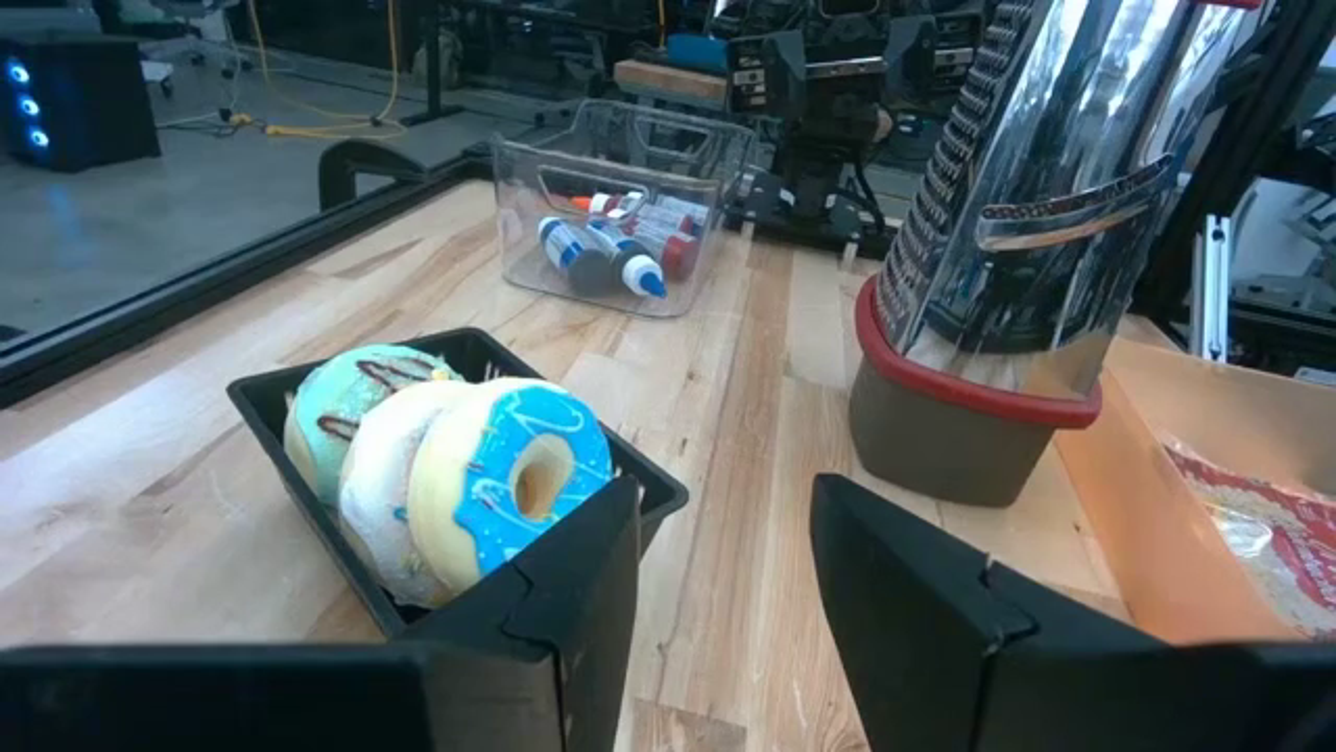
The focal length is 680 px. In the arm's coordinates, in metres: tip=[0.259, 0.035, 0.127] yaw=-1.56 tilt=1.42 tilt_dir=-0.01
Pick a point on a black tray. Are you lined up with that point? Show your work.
Black tray: pixel (662, 496)
Going straight down, the gripper lands: below the picture
Offset right in the picture ≈ -0.002 m
Offset up in the picture ≈ 0.116 m
Picture right, in the arm's axes = (cos(yaw), sin(yaw)) = (cos(-1.56), sin(-1.56)) = (0.011, -1.000)
Picture up, in the arm's axes = (-sin(yaw), cos(yaw)) = (1.000, 0.011)
Move = offset right × picture right + offset up × picture up = -0.002 × (0.011, -1.000) + 0.116 × (1.000, 0.011) = (0.116, 0.003) m
Goal = tip + move = (0.259, 0.035) + (0.116, 0.003) = (0.375, 0.038) m
Distance to move = √(0.116² + 0.003²) = 0.116 m
Lined up (within 0.02 m)? 0.116 ≥ 0.02, so no
